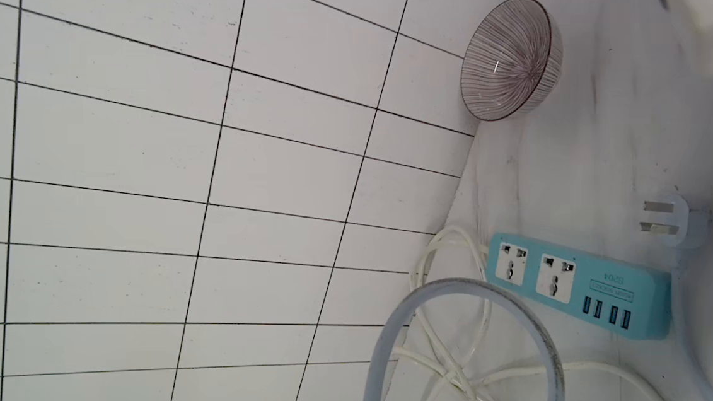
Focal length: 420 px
How wide is the turquoise strip at <580, 294> from the gripper's point of view? Answer in a sentence. The real-world width of the turquoise strip at <580, 294> is close to 4.7 cm.
